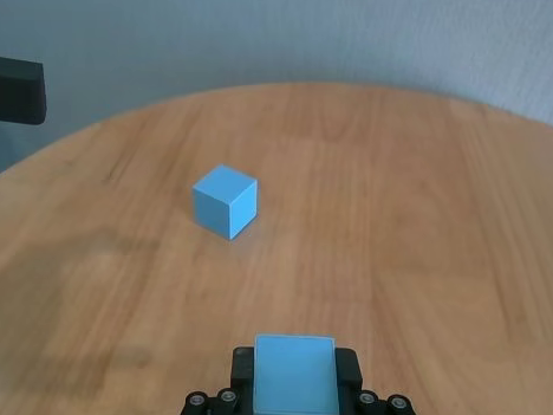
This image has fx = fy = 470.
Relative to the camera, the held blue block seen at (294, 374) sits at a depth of 0.152 m.
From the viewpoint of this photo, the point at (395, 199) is 0.342 m away.
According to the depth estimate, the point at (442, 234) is 0.316 m from the camera.
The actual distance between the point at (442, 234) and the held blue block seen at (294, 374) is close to 0.198 m.
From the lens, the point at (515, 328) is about 0.260 m away.
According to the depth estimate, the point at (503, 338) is 0.254 m from the camera.
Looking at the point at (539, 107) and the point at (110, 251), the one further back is the point at (539, 107).
